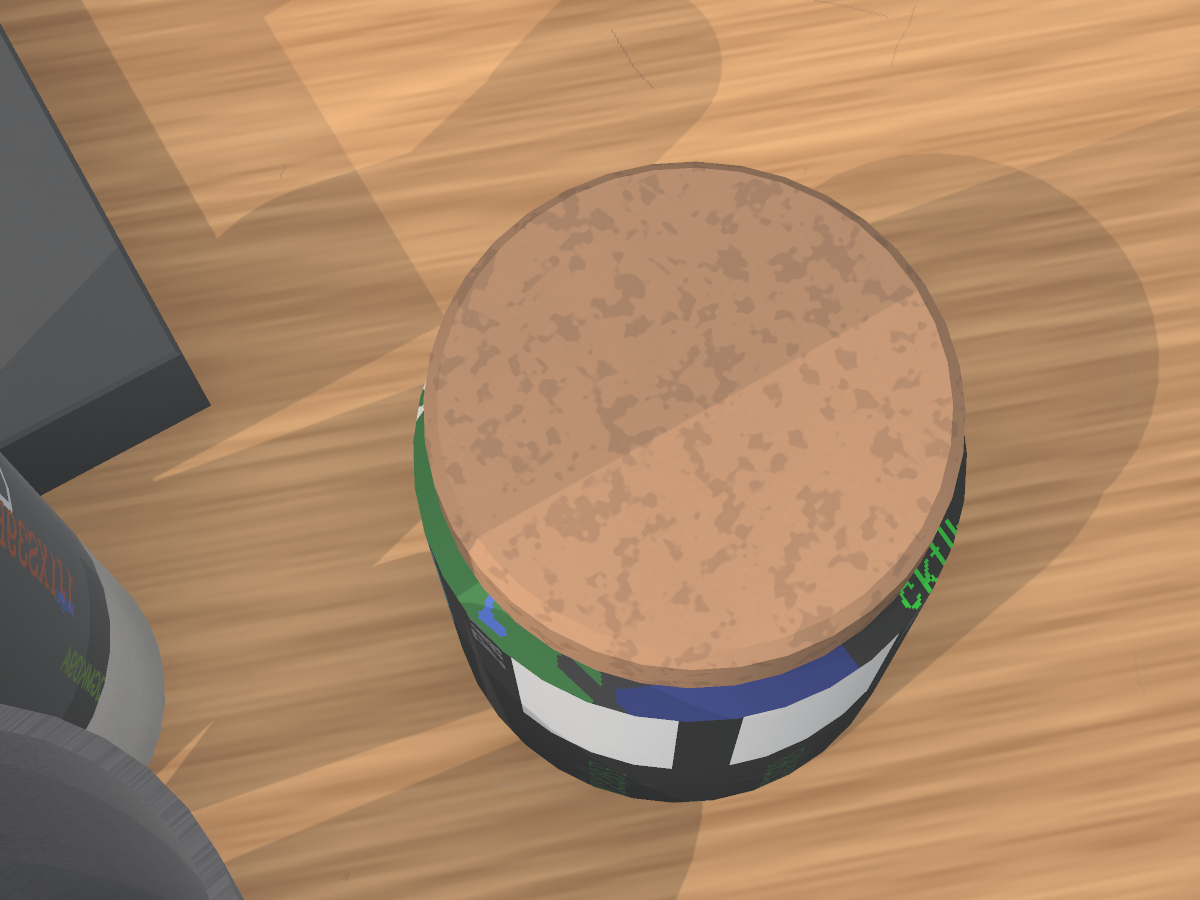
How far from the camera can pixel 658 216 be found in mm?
272

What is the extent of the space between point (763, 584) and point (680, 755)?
4.9 centimetres

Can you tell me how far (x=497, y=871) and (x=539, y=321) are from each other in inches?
4.53

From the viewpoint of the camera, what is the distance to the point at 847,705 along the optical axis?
0.986 feet

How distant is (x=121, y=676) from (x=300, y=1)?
5.90 inches

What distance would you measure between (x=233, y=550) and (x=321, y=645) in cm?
2.5

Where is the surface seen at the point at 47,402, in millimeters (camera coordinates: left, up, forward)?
(95, 8, 337)

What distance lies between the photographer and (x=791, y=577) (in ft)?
0.835

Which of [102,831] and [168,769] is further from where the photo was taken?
[168,769]

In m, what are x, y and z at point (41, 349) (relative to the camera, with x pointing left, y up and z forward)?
(0.097, 0.018, 0.340)

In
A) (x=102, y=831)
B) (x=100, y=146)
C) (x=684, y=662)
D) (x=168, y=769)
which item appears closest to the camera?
(x=684, y=662)

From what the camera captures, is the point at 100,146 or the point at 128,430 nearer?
the point at 128,430

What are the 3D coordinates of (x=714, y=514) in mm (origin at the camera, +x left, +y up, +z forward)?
(-15, -9, 257)

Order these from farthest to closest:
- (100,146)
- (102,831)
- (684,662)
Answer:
(100,146) > (102,831) > (684,662)

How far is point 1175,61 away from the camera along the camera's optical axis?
0.388m

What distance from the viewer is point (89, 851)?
289 millimetres

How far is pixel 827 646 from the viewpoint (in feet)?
0.850

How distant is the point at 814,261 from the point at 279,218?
0.473 feet

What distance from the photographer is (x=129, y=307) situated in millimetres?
343

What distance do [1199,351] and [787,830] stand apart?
0.394 feet

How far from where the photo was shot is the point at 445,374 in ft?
0.867

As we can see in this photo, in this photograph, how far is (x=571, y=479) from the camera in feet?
0.850
